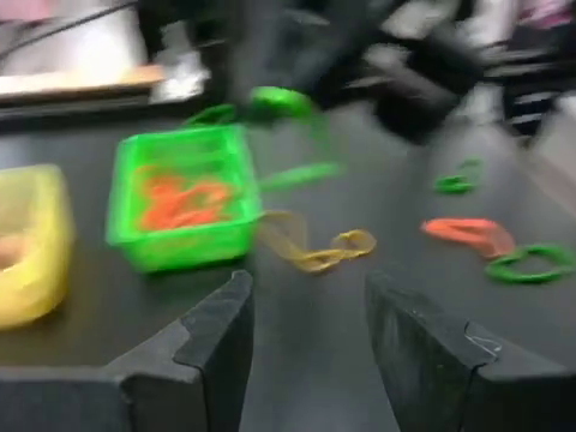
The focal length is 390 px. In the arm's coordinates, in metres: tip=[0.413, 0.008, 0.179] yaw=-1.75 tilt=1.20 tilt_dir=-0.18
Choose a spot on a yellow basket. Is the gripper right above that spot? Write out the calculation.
Yellow basket: at (12, 199)
Where the gripper would land: below the picture
Gap right in the picture ~ -0.253 m
Gap up in the picture ~ 0.207 m
Picture right, in the arm's axes = (cos(yaw), sin(yaw)) = (cos(-1.75), sin(-1.75)) = (-0.178, -0.984)
Picture up, in the arm's axes = (-sin(yaw), cos(yaw)) = (0.984, -0.178)
Move = gap right * picture right + gap up * picture up = -0.253 * (-0.178, -0.984) + 0.207 * (0.984, -0.178) = (0.249, 0.212) m
Target = tip + move = (0.413, 0.008) + (0.249, 0.212) = (0.662, 0.220) m
Length of the move = sqrt(0.249**2 + 0.212**2) = 0.327 m
Lined up (within 0.02 m)? 0.327 >= 0.02, so no
